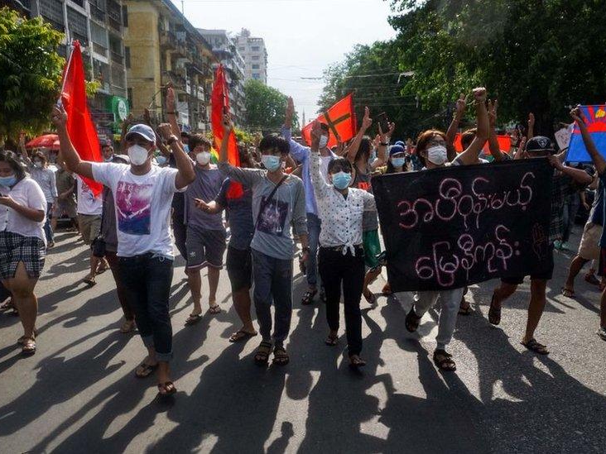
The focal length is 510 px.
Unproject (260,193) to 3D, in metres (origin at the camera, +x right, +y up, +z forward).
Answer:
(-0.36, 0.28, 4.29)

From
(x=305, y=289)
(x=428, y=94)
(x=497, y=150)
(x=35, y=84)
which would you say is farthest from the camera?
(x=428, y=94)

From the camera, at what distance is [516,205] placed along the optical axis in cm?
434

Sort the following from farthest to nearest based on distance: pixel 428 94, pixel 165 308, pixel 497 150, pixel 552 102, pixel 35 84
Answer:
pixel 428 94 → pixel 552 102 → pixel 35 84 → pixel 497 150 → pixel 165 308

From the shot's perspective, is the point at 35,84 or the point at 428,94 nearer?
the point at 35,84

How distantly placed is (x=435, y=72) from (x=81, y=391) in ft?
64.8

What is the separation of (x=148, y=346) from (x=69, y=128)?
2040mm

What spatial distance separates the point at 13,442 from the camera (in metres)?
3.09

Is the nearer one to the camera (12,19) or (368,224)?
(368,224)

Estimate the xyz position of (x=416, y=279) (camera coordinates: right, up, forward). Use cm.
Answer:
(93, -43, 416)

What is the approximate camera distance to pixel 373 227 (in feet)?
18.4

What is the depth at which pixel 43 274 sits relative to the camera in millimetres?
7793

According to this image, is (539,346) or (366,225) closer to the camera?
(539,346)

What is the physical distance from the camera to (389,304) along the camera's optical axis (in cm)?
607

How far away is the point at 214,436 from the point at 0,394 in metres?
1.78

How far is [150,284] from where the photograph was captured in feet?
12.2

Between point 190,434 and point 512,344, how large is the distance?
3.01 meters

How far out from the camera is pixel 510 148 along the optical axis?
11376 mm

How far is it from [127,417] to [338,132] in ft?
17.4

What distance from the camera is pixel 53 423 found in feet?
10.8

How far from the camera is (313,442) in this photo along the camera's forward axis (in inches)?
121

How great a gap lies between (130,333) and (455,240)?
324cm

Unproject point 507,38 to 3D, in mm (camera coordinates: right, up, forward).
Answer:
(6719, 6187, 16701)
